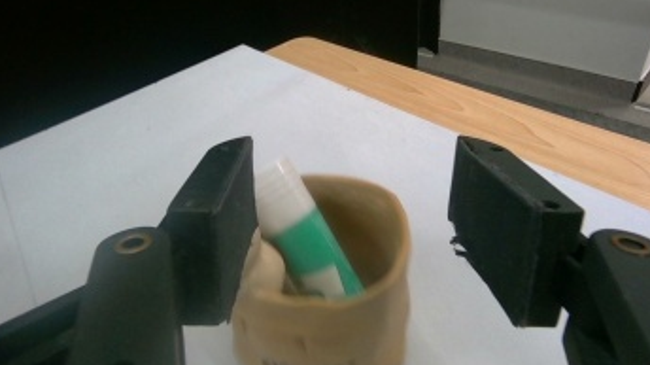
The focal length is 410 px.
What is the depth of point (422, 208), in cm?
26.4
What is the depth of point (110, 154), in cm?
36.6
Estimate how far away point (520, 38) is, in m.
1.538
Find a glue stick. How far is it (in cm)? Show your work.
Pixel: (293, 225)
Edges: (281, 249), (325, 223)
Size in the image = √((325 - 281)² + (249 - 223)²) = 51 px
True size ≈ 2.0 cm
Distance from the camera = focal length · true size / size in the image = 410 · 2.0 / 51 = 16.1 cm
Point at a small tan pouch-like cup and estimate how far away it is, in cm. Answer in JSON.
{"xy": [301, 333], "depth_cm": 14.2}
